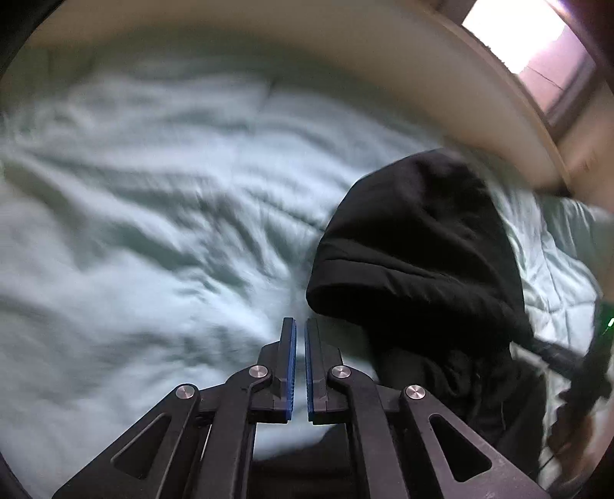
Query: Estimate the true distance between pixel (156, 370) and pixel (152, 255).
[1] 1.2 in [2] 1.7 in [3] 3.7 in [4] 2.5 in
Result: 4
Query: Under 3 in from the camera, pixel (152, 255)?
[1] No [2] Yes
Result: 1
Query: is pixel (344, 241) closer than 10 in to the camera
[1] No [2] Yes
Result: 2
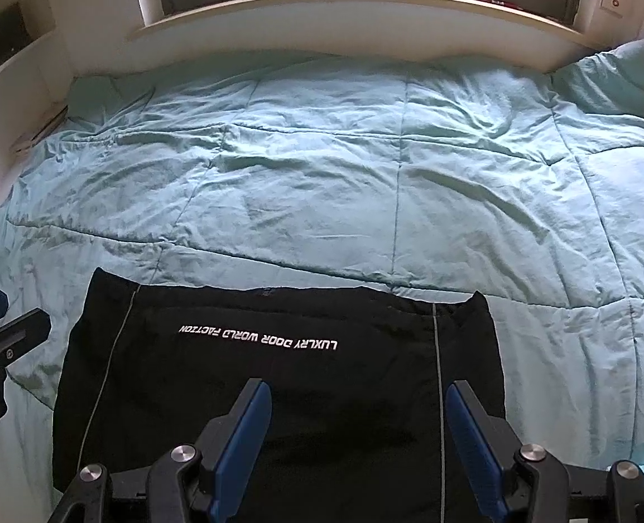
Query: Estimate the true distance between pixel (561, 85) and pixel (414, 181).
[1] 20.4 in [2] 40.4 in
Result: 1
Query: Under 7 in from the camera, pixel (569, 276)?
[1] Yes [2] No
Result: 2
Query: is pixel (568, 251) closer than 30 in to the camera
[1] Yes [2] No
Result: 1
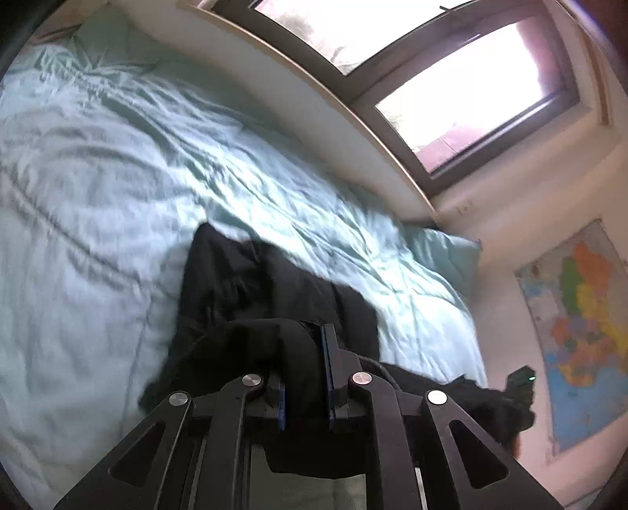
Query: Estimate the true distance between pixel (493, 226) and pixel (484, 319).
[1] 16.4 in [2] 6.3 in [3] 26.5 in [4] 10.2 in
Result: 1
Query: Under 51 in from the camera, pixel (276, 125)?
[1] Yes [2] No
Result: 1
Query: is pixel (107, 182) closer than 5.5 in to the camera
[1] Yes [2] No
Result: 2
